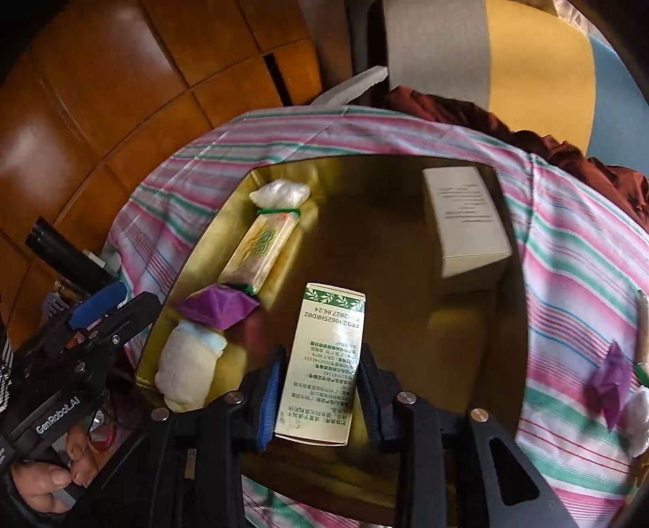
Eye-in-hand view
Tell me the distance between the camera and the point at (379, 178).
24.3 cm
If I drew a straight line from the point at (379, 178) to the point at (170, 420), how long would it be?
26.4 cm
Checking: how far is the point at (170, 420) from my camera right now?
6.2 cm
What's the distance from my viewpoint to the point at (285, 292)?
23.0 cm
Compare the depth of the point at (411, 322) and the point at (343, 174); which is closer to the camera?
The point at (411, 322)
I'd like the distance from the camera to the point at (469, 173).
16.9 cm
